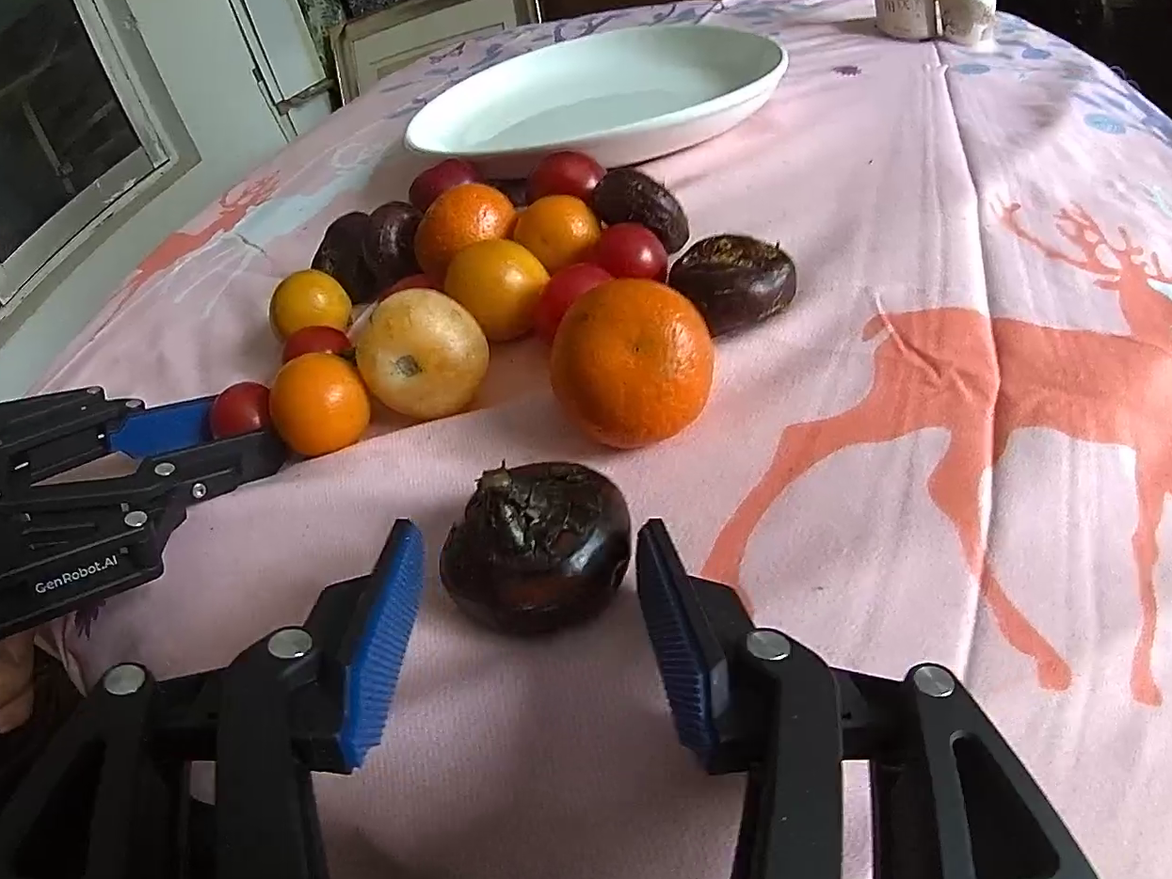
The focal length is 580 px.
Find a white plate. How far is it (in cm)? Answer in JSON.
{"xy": [634, 92], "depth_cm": 38.0}
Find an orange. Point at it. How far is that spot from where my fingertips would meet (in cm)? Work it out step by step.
Where the fingertips would meet: pixel (537, 548), depth ≈ 12.9 cm
Orange: pixel (630, 360), depth ≈ 14.4 cm
Forward = object depth − fingertip depth = 14.4 − 12.9 = 1.5 cm
Right of the fingertips ≈ 2.3 cm
Down from the fingertips ≈ -4.3 cm
Straight-line distance = √(forward² + right² + down²) = √(1.5² + 2.3² + (-4.3)²) = 5.1 cm
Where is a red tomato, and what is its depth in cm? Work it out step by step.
Pixel: (630, 249)
Opposite edges: (595, 248), (667, 253)
Span in the image = √((667 − 595)² + (253 − 248)²) = 72 px
Real span ≈ 2.6 cm
Distance = focal length × real span / span in the image = 580 × 2.6 / 72 = 20.9 cm
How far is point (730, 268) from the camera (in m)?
0.176
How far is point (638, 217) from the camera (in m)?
0.210
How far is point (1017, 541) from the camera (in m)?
0.099
